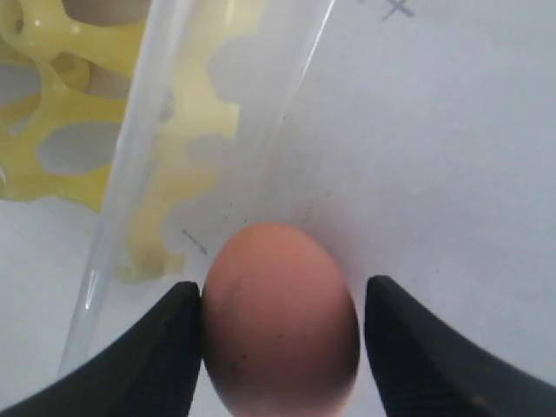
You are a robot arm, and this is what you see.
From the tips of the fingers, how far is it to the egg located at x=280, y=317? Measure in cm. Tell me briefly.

roughly 2.1 cm

